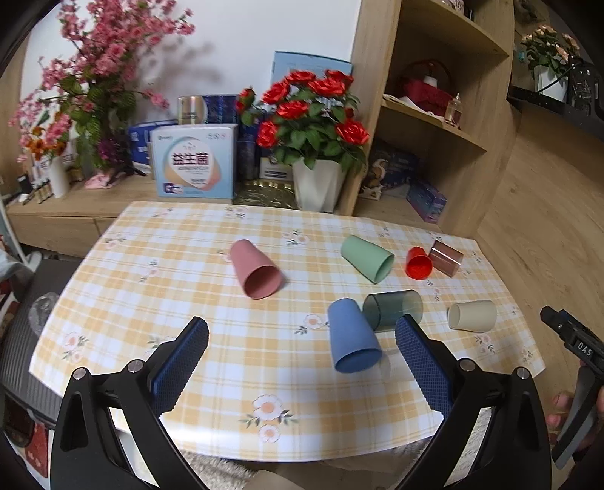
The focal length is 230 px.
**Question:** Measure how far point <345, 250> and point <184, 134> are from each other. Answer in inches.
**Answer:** Around 22.1 inches, point to point.

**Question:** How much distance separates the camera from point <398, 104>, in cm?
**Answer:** The camera is 44.9 centimetres from point <398, 104>.

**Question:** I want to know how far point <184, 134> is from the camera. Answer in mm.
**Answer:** It's roughly 565 millimetres from the lens.

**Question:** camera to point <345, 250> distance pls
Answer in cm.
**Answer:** Its depth is about 50.0 centimetres.

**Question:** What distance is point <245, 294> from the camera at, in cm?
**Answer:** 37.5 centimetres.

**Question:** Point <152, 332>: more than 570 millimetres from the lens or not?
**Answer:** No.

